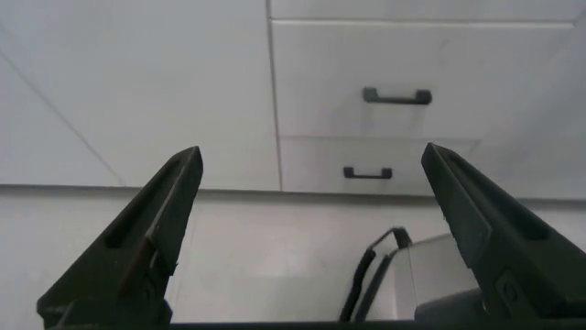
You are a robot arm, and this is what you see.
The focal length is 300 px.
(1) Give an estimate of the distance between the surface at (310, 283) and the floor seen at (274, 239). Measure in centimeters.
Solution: 14.1 cm
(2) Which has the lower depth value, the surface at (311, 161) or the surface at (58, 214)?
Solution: the surface at (311, 161)
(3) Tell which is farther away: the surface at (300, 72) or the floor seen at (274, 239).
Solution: the floor seen at (274, 239)
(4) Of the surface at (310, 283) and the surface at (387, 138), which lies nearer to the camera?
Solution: the surface at (387, 138)
